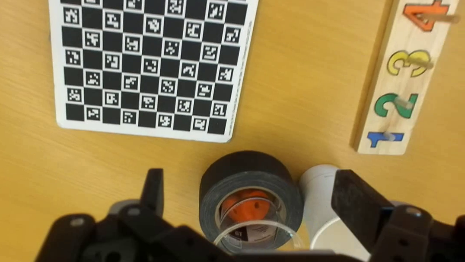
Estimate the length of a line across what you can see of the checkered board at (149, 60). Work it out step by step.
True size ≈ 20.0 cm
Edge pixels: (52, 60), (246, 60)
Apparent size = 246 - 52 = 194 px
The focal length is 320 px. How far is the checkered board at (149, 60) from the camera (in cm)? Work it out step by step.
Distance = focal length · true size / apparent size = 320 · 20.0 / 194 = 33.0 cm
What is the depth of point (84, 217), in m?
0.110
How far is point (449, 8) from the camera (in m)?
0.295
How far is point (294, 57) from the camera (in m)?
0.334
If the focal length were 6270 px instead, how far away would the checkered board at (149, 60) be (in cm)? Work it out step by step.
Distance = focal length · true size / apparent size = 6270 · 20.0 / 194 = 646.4 cm
